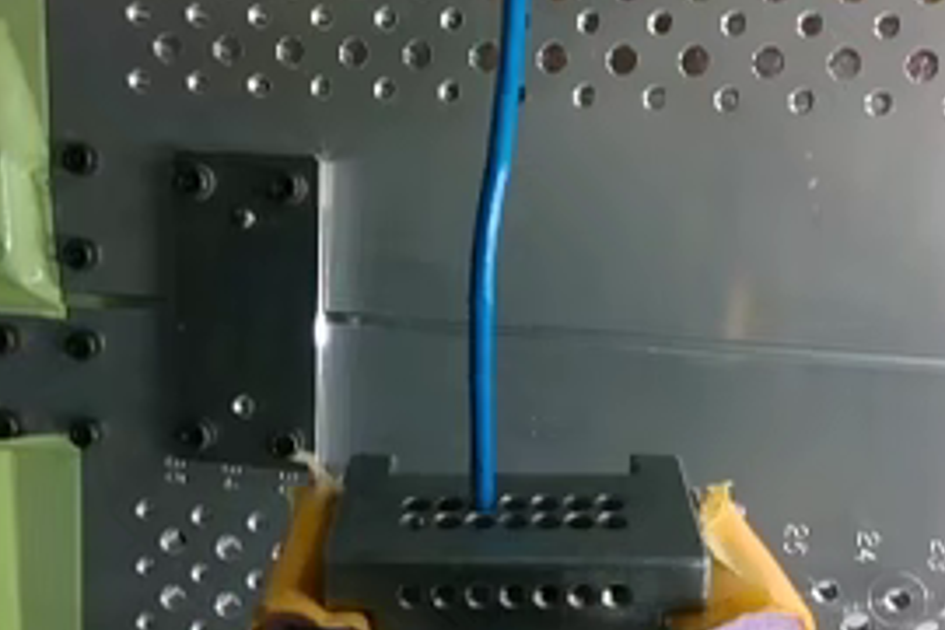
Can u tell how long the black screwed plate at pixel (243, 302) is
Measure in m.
roughly 0.096 m
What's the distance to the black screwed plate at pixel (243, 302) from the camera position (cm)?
roughly 33.1 cm
